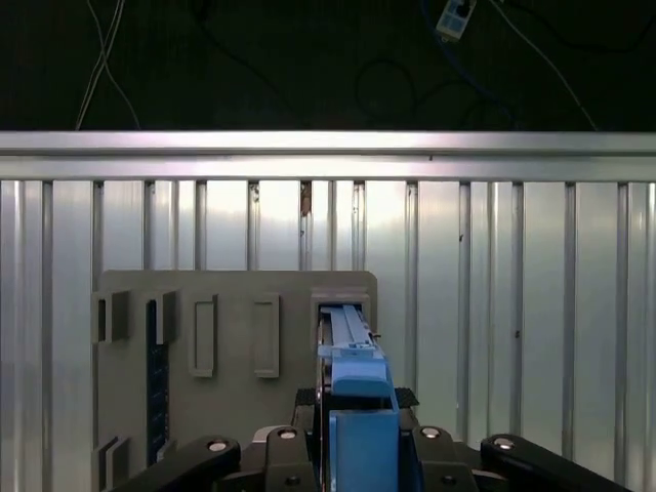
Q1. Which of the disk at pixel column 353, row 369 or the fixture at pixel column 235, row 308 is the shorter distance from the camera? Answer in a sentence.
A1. The nearer to the camera, of the disk at pixel column 353, row 369 and the fixture at pixel column 235, row 308, is the disk.

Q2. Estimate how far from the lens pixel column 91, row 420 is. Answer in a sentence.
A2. In this image, the depth of pixel column 91, row 420 is roughly 30.8 centimetres.

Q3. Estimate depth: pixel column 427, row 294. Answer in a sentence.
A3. Pixel column 427, row 294 lies at roughly 30.6 centimetres from the camera.

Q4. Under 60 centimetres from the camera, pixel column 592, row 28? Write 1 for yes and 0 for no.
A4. 0

